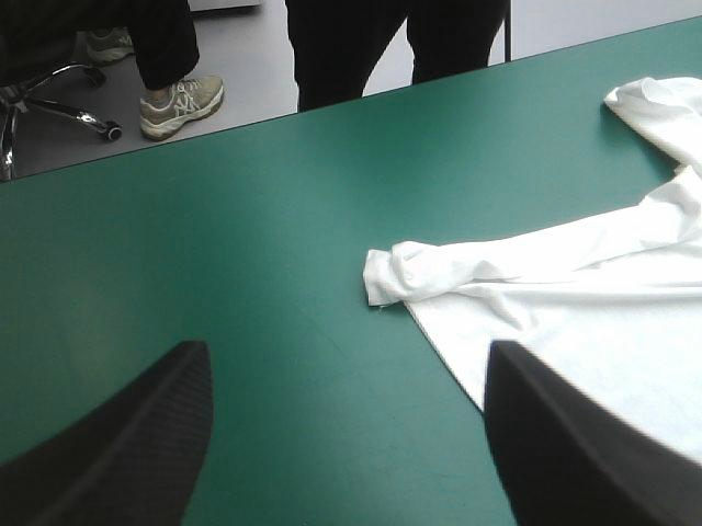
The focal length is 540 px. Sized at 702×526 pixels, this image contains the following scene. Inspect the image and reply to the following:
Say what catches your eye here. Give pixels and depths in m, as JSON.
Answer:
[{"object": "rolled sleeve", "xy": [399, 274], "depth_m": 0.514}]

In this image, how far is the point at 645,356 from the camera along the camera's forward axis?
476mm

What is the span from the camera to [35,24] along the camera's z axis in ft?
4.227

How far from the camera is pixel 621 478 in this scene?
0.068 m

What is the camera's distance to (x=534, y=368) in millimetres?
101

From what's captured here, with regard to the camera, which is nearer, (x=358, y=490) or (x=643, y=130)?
(x=358, y=490)

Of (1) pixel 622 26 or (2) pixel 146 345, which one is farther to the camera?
(1) pixel 622 26

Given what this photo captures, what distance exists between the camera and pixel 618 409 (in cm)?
45.4

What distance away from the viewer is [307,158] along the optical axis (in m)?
0.610

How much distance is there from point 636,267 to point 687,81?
0.258 metres

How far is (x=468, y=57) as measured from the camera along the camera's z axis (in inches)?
39.15

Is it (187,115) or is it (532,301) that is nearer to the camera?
(532,301)

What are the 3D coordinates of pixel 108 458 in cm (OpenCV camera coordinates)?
(-3.2, 3.0, 7.3)

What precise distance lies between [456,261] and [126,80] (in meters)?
1.678

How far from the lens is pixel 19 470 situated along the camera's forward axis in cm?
7.0

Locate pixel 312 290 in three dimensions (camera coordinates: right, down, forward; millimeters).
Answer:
(-33, 53, 526)

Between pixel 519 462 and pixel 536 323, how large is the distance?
16.55 inches

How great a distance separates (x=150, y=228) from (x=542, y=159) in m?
0.426
